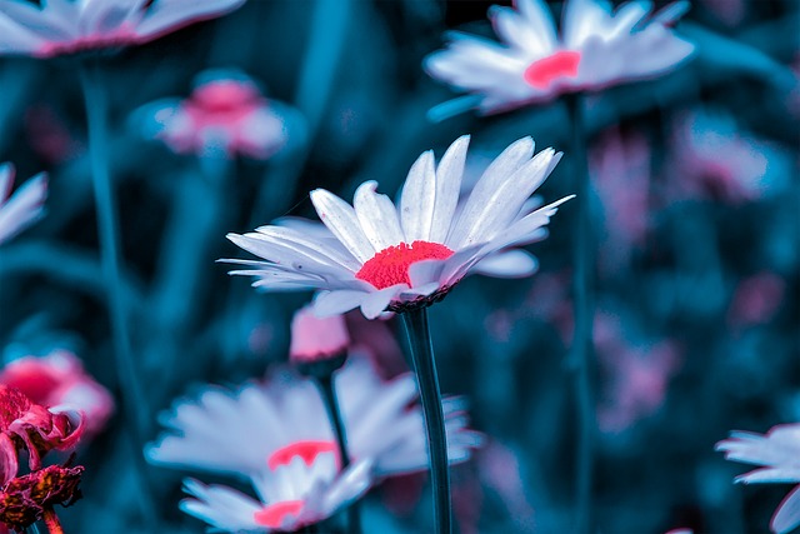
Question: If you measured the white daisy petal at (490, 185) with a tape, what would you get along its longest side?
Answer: close to 2.0 cm

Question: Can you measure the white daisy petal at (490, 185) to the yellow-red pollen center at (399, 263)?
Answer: Straight line: 1.8 cm.

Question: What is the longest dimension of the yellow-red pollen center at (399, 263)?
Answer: I'd put the yellow-red pollen center at (399, 263) at 1.4 cm.

